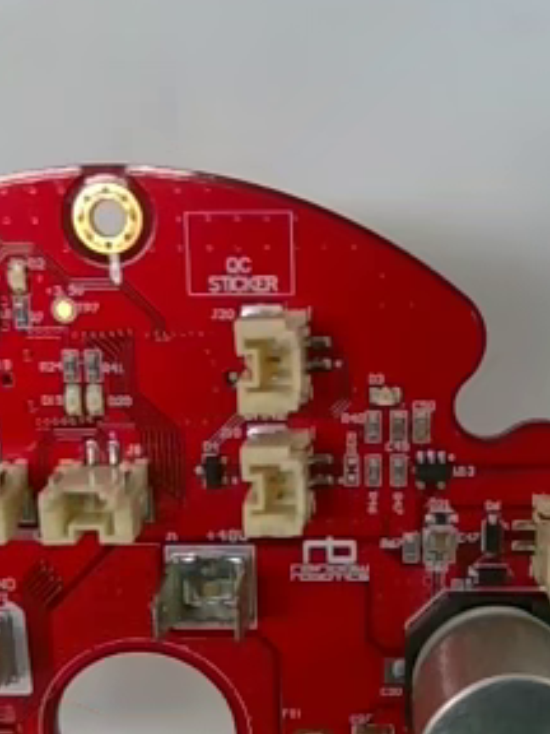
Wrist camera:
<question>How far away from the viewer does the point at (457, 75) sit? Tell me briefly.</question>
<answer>About 0.128 m.</answer>
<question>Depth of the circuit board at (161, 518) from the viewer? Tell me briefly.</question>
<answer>Estimated at 0.105 m.</answer>
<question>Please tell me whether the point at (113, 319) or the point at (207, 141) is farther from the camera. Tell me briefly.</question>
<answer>The more distant is the point at (207, 141).</answer>
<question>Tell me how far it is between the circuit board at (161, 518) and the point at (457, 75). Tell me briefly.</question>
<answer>Close to 0.067 m.</answer>
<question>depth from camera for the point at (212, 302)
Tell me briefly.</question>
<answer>Looks like 0.100 m.</answer>
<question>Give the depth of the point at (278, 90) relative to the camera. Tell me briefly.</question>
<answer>About 0.129 m from the camera.</answer>
